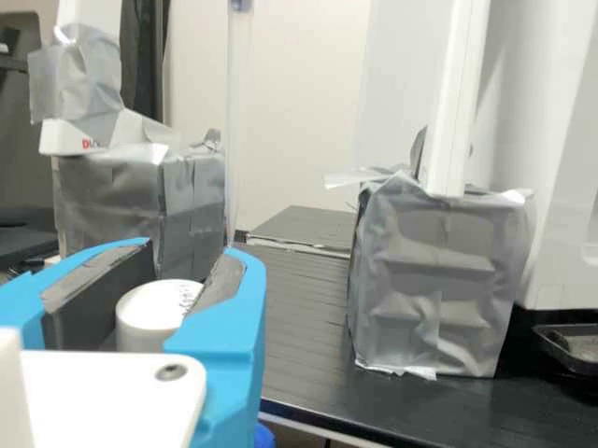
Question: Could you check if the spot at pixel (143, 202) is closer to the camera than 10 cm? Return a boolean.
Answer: false

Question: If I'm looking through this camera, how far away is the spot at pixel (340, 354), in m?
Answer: Approximately 0.270 m.

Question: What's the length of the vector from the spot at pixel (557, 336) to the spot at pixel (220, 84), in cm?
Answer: roughly 103.3 cm

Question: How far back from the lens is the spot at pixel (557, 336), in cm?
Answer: Somewhere near 24.7 cm.

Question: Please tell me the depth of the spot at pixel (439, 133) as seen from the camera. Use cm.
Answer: About 22.9 cm.

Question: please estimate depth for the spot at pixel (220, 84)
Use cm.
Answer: Depth: 110.2 cm.

